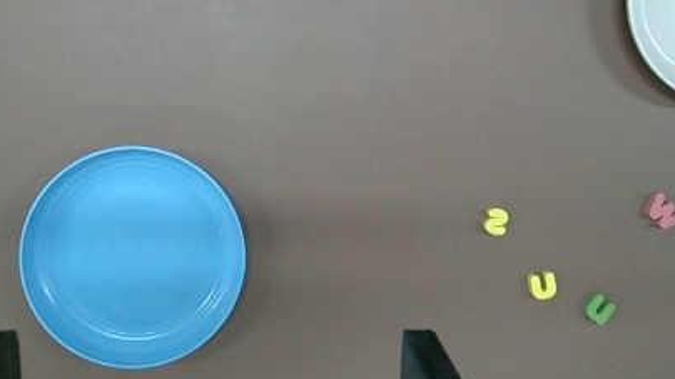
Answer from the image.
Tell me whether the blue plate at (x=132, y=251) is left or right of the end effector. left
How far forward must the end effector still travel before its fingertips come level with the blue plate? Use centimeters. 41.6
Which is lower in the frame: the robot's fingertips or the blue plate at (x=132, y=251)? the robot's fingertips
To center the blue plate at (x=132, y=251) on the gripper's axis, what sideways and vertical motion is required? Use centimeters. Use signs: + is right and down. [-10.1, 11.3]
